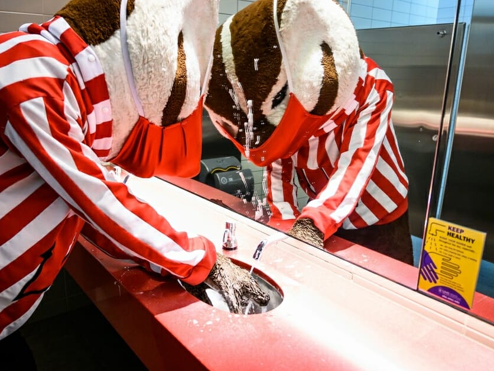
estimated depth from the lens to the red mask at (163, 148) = 116.4 cm
